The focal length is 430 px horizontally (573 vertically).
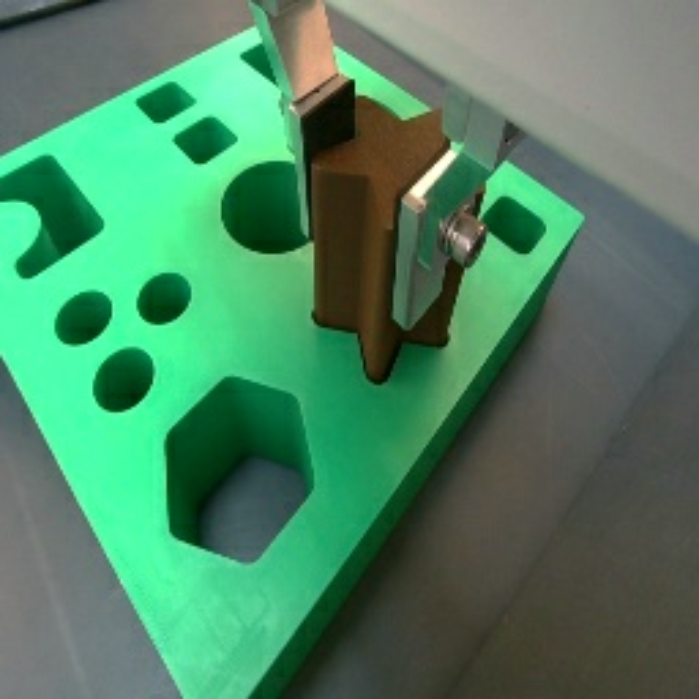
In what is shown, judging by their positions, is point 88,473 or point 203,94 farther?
point 203,94

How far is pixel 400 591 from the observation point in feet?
0.588

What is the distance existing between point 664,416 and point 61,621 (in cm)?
29.5

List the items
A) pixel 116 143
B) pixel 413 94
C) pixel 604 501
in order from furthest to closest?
pixel 413 94, pixel 116 143, pixel 604 501

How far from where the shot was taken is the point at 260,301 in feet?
0.606

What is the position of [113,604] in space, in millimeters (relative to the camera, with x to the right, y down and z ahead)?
(-94, 79, 173)

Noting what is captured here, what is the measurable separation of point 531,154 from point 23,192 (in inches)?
13.33

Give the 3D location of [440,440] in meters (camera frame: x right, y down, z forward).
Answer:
(0.040, 0.028, 0.173)

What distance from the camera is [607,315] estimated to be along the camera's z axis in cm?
25.6

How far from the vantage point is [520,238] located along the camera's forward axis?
230 millimetres

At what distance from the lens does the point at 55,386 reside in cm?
16.2

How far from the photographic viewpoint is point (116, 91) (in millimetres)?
347

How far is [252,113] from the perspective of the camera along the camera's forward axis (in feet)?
0.831

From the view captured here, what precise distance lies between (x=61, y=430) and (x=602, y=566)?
22.4 centimetres

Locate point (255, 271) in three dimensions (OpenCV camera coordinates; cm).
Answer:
(-3.9, -2.6, 19.3)

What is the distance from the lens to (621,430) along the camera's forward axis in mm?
220

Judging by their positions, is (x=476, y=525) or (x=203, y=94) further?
(x=203, y=94)

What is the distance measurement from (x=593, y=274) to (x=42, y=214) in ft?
1.102

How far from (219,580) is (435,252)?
0.096 metres

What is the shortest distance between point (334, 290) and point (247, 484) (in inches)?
3.37

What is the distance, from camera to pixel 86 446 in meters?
0.151

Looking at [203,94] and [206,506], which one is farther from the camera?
[203,94]

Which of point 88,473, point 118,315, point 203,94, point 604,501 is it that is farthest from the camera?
point 203,94
